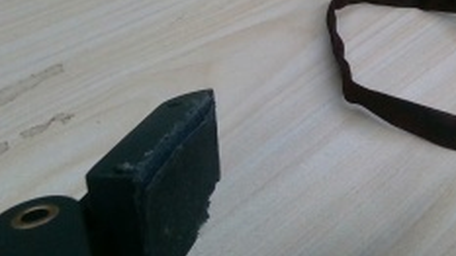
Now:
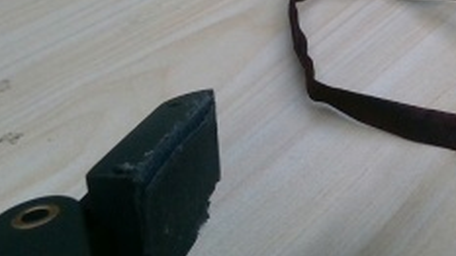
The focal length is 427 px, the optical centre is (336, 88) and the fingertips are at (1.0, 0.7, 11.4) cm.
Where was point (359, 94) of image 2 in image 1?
[393, 98]
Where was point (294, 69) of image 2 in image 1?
[331, 71]
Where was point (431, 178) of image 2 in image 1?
out of view
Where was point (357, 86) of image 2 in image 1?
[390, 91]
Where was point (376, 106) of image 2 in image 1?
[409, 110]
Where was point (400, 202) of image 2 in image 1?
[429, 203]
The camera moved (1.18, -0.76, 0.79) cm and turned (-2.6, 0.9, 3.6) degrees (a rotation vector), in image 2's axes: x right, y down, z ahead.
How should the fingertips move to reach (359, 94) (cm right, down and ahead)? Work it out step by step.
In image 1: (393, 98)
Lens distortion: small
Without the rotation = (393, 98) rotated by (2.6, -0.9, -3.6) degrees = (386, 75)
Shift in x = 386 - 359 = 27 px
Pixels from centre = 386 - 336 = 50 px
Depth = (focal length × move right - pixels from centre × move ahead) / shift = (427 × 1.18 - 50 × 0.79) / 27 = (503.86 - 39.5) / 27 = 464.36 / 27 = 17.2 cm
Right of the camera = (x - centre x) × depth / focal length = (359 - 336) × 17.2 / 427 = 0.9 cm
Down from the camera = (y - centre y) × depth / focal length = (94 - 88) × 17.2 / 427 = 0.2 cm
Offset = (right, down, depth) - fingertips = (0.9, 0.2, 17.2) - (1.0, 0.7, 11.4) = (-0.1, -0.5, 5.8) cm
Is that point where the fingertips would close? no
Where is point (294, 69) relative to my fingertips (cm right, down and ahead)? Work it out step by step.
In image 1: (331, 71)
Lens distortion: small
Without the rotation = (331, 71) rotated by (2.6, -0.9, -3.6) degrees = (323, 52)
Shift in x = 323 - 294 = 29 px
Pixels from centre = 323 - 336 = -13 px
Depth = (focal length × move right - pixels from centre × move ahead) / shift = (427 × 1.18 - (-13) × 0.79) / 29 = (503.86 - (-10.27)) / 29 = 514.13 / 29 = 17.7 cm
Right of the camera = (x - centre x) × depth / focal length = (294 - 336) × 17.7 / 427 = -1.7 cm
Down from the camera = (y - centre y) × depth / focal length = (69 - 88) × 17.7 / 427 = -0.8 cm
Offset = (right, down, depth) - fingertips = (-1.7, -0.8, 17.7) - (1.0, 0.7, 11.4) = (-2.7, -1.5, 6.3) cm
Is that point where the fingertips would close? no
